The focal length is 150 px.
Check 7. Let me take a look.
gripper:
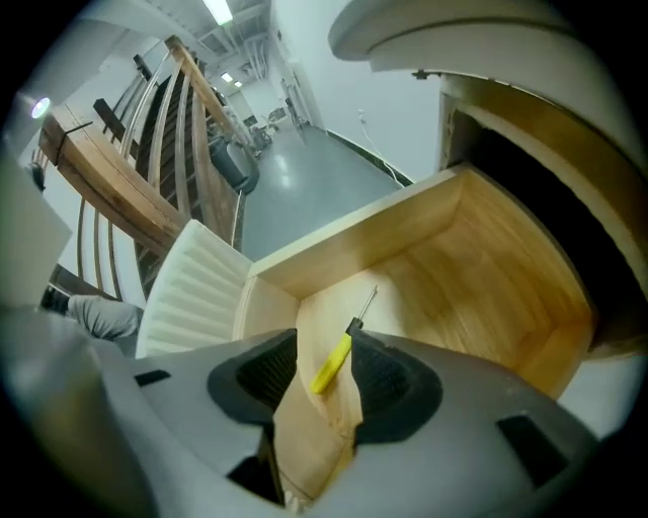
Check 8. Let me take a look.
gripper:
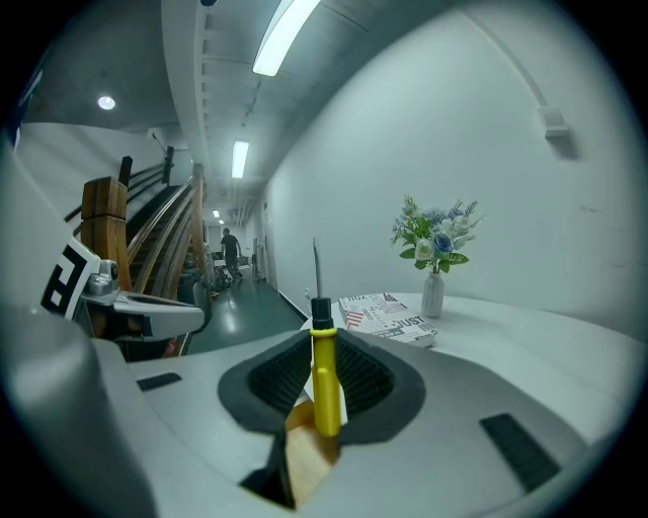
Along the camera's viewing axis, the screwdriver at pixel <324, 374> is 0.10 m out.
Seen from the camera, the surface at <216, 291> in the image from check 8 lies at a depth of 2.54 m.
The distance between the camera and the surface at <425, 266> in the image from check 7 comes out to 0.18 m.
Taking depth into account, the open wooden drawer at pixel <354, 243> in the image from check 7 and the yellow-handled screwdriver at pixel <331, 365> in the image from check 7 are 0.14 m apart.
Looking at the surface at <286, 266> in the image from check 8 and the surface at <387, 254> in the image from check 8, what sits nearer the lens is the surface at <387, 254> in the image from check 8.
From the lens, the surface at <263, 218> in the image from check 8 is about 3.25 m away.
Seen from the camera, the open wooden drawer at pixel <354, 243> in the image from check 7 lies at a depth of 0.15 m.
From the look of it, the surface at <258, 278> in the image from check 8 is 3.61 m from the camera.
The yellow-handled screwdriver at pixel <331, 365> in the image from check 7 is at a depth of 0.15 m.
